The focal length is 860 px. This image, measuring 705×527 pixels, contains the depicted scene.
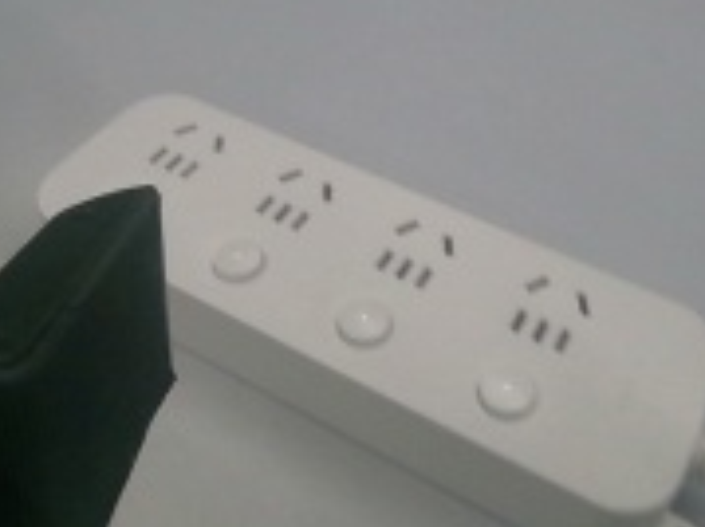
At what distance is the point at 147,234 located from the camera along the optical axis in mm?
91

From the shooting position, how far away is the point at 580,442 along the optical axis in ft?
0.70

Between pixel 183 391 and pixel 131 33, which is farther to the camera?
pixel 131 33

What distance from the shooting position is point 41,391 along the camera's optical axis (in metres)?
0.07

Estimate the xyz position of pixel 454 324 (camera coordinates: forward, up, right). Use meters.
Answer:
(0.236, -0.016, 0.028)

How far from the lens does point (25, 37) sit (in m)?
0.37

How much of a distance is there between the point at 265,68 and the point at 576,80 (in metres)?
0.13

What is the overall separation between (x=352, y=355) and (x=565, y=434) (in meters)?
0.06

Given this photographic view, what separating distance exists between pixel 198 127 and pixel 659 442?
17.1cm

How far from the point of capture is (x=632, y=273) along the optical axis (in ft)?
0.95

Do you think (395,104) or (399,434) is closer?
(399,434)

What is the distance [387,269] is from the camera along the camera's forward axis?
0.25 m

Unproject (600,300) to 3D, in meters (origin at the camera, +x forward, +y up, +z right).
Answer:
(0.241, -0.010, 0.070)

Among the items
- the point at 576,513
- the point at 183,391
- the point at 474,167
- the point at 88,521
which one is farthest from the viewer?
the point at 474,167

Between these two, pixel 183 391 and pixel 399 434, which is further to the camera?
pixel 183 391

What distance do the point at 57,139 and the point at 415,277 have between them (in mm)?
162

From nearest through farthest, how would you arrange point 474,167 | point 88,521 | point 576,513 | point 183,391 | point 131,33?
point 88,521
point 576,513
point 183,391
point 474,167
point 131,33

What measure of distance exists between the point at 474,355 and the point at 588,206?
0.10 m

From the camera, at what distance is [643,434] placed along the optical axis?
216 millimetres

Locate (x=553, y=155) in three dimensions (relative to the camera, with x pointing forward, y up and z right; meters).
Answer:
(0.324, 0.042, 0.077)

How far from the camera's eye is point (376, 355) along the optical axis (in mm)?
230

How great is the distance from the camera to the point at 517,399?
22.0 centimetres

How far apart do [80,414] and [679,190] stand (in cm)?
28.0
